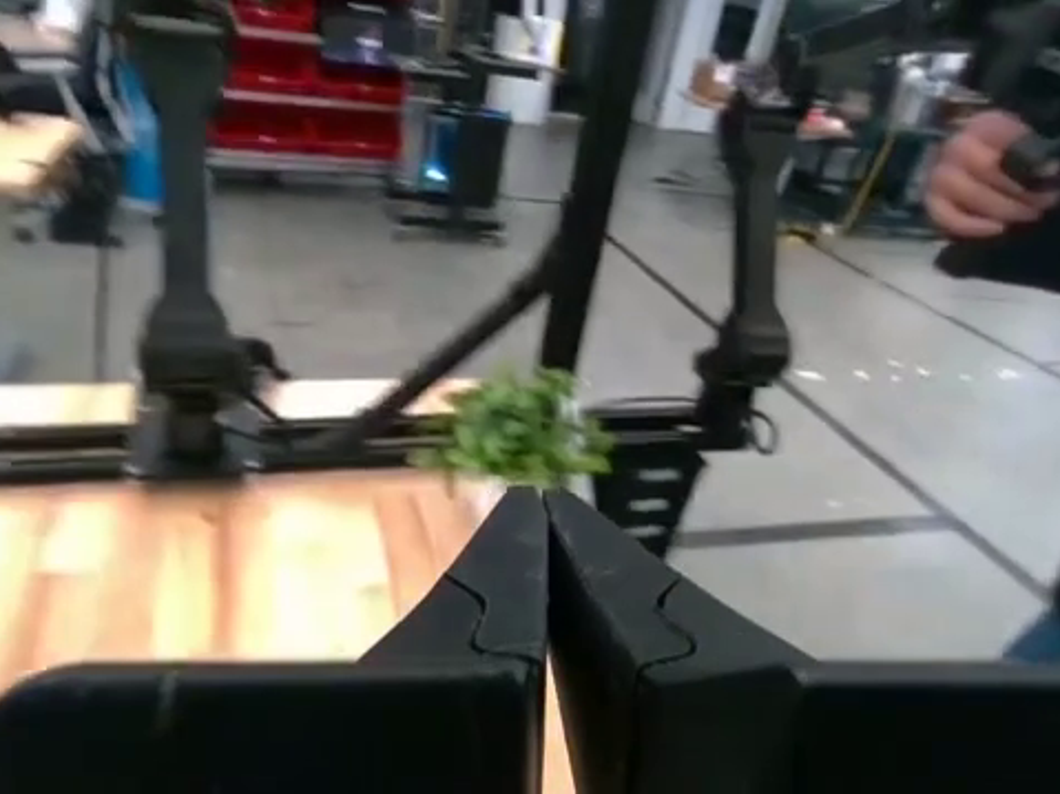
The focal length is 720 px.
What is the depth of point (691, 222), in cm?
525.2
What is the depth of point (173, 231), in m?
0.625
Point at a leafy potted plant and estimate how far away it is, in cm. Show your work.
Position in the image: (523, 441)
Opposite edges: (432, 470), (578, 412)
Apparent size = sqrt((578 - 432)^2 + (470 - 412)^2) = 157 px
Actual size: about 14.3 cm
Distance = focal length * actual size / apparent size = 720 * 14.3 / 157 = 65.6 cm
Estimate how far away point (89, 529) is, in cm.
61.7
